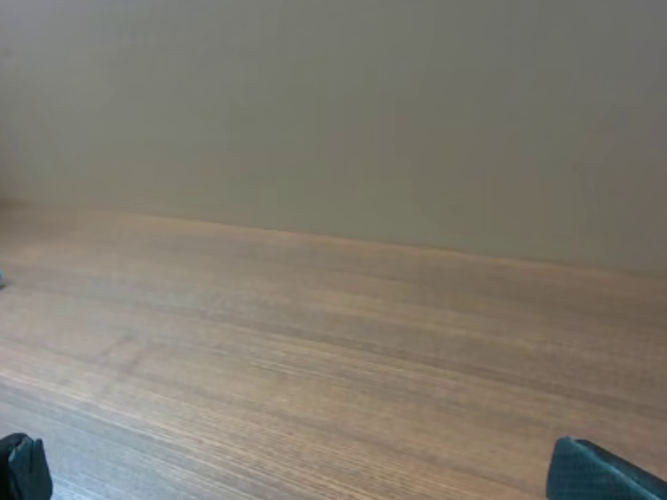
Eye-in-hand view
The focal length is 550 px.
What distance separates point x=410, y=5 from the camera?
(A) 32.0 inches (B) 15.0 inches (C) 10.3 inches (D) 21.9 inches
(D)
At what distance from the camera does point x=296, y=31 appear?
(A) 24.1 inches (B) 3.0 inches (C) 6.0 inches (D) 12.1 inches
(A)
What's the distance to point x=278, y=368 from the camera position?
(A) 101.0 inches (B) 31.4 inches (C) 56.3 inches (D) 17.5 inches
(D)
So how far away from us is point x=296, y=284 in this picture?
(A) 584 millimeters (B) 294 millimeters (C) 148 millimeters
(A)
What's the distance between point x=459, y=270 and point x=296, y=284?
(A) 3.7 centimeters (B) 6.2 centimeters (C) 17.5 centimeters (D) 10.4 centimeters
(C)
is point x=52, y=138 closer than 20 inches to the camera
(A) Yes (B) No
(B)
